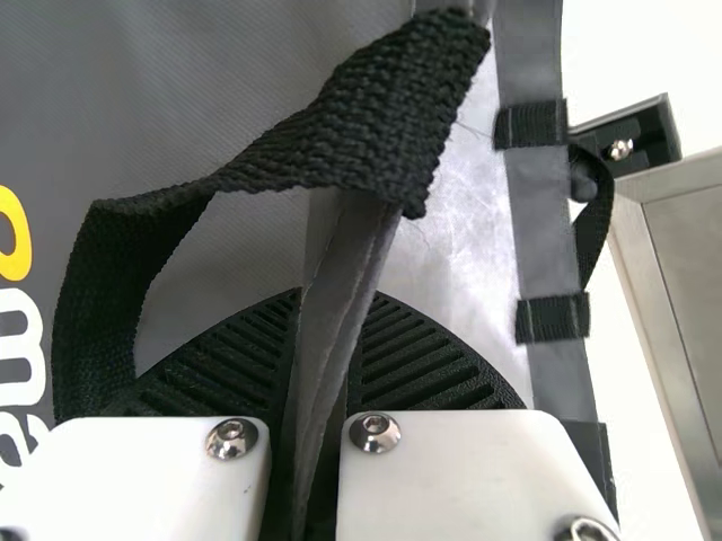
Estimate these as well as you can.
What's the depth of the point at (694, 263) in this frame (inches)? 16.6
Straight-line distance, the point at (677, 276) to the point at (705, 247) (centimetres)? 3.8
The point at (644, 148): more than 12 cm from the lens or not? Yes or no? yes
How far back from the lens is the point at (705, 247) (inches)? 16.1
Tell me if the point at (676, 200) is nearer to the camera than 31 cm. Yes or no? no
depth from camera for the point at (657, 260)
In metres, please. 0.440
